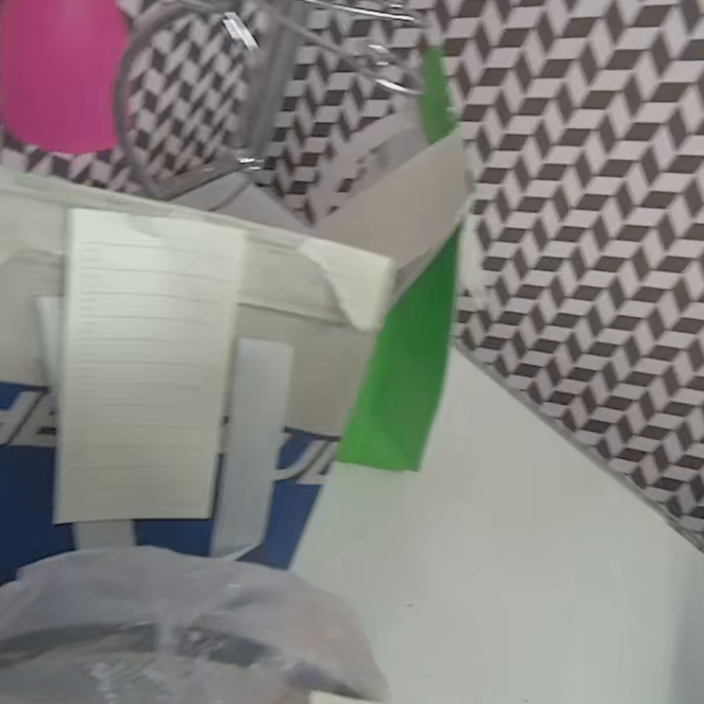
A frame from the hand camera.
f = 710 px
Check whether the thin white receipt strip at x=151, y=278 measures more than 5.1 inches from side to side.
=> No.
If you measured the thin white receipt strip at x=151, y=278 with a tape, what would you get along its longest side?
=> 5.1 inches.
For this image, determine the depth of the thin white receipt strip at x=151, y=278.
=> 11.5 inches.
